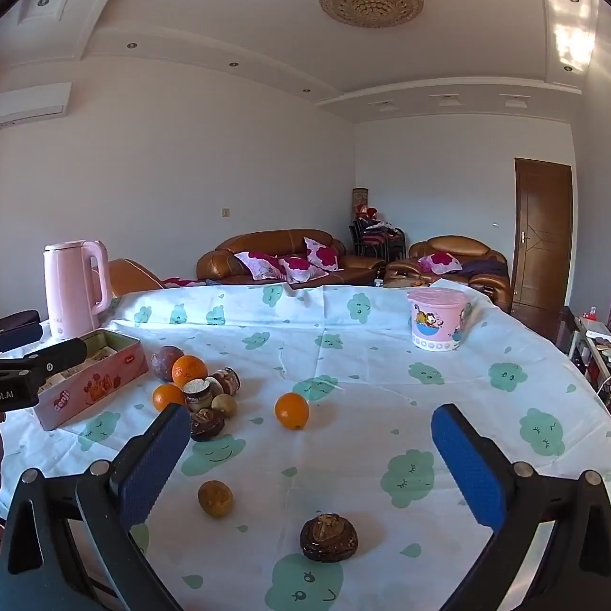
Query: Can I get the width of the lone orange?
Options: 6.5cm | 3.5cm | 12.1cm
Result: 3.5cm
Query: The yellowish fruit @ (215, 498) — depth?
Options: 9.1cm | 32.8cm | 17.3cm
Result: 17.3cm
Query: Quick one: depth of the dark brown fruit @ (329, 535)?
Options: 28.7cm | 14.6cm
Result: 14.6cm
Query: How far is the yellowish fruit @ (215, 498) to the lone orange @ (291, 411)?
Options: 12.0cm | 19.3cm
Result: 12.0cm
